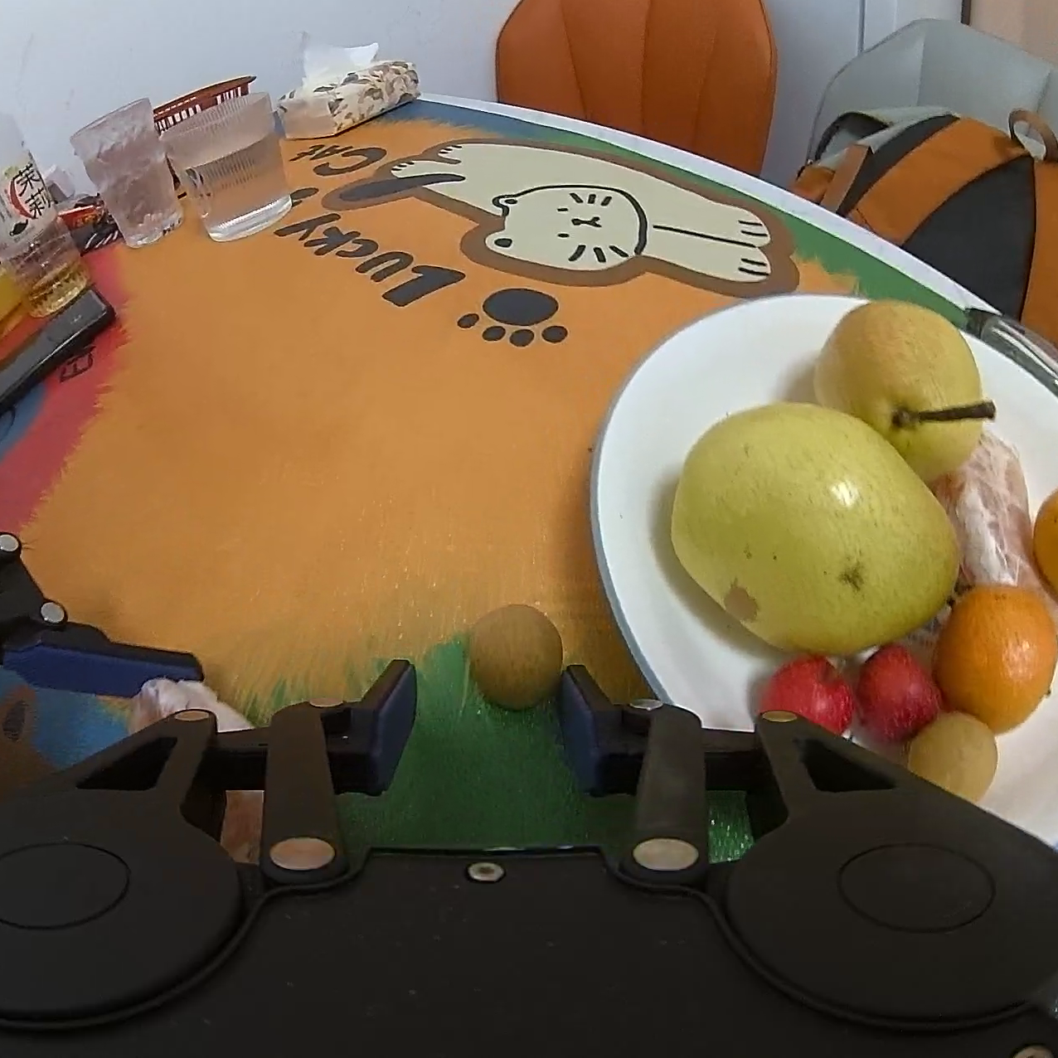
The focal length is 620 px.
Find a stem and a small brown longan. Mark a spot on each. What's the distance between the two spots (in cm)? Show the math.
Stem: at (976, 412), depth ≈ 10.7 cm
Small brown longan: at (516, 652), depth ≈ 15.8 cm
Difference across the image ≈ 12.0 cm
Depth difference = 15.8 − 10.7 = 5.1 cm
Distance = √(difference across the image² + depth difference²) = √(12.0² + 5.1²) = 13.0 cm
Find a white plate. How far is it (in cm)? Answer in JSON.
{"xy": [727, 667], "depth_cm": 15.3}
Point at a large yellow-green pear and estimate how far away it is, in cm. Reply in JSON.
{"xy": [801, 521], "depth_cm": 12.6}
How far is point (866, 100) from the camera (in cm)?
48.2
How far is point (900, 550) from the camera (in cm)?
11.8
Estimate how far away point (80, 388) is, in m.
0.32
